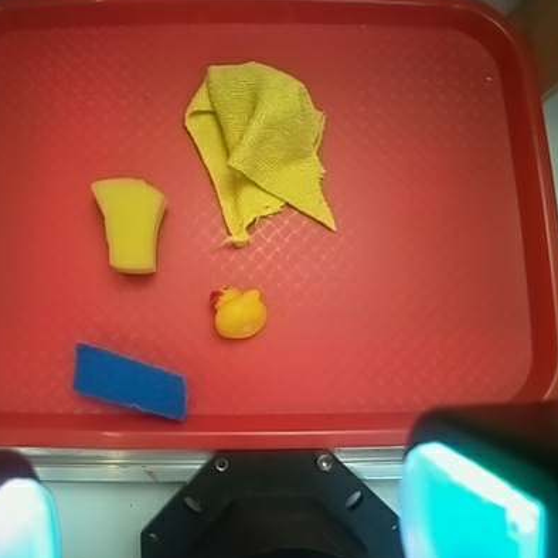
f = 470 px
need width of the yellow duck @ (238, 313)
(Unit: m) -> Roughly 0.032 meters.
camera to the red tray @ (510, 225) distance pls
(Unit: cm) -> Roughly 30.6 centimeters.
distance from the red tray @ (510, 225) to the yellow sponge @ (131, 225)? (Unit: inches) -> Roughly 9.8 inches.
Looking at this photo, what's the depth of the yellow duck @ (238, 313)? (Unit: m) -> Roughly 0.279 meters.
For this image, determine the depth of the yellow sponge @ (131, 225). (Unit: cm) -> Roughly 28.3 centimeters.
